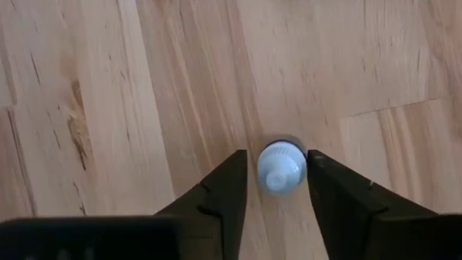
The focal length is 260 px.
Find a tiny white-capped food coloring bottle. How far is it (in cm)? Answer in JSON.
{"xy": [280, 167], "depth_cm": 9.0}
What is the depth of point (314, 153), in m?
0.100
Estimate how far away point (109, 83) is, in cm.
14.3
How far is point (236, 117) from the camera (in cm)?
13.0
